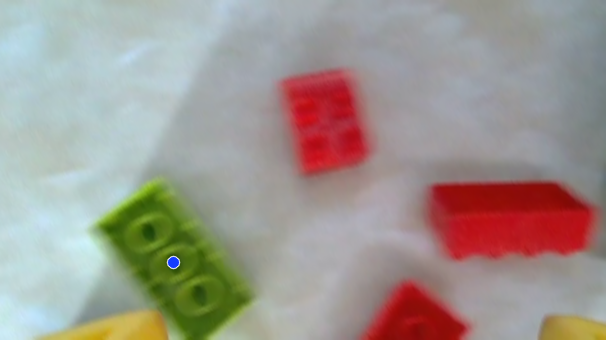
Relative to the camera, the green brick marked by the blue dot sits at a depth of 200 millimeters.
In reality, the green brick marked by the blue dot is 32 millimeters wide.
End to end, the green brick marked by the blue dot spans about 63 millimeters.
